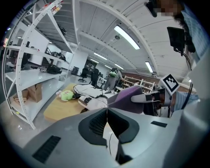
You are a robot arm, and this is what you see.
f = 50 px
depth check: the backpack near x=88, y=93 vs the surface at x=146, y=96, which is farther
the backpack near x=88, y=93

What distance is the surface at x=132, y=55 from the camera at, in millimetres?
around 2685 mm

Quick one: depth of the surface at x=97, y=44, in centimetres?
around 277.8 cm

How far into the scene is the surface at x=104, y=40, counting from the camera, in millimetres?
around 2238 mm

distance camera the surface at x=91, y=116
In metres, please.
around 0.069 m

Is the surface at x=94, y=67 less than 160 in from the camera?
no

